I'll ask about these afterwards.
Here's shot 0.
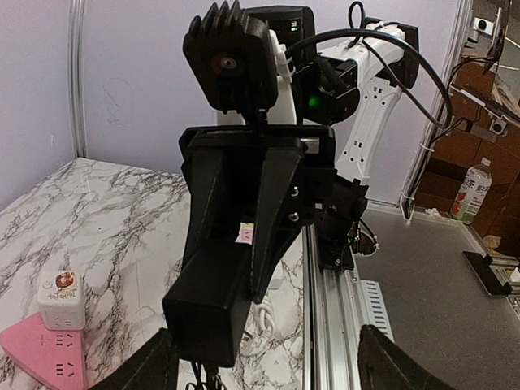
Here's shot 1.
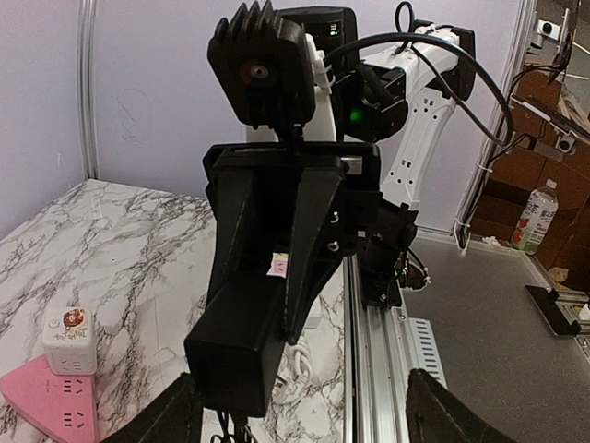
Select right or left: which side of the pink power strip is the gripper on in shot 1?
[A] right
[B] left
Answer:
A
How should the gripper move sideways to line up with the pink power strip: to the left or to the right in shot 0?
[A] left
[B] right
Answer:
A
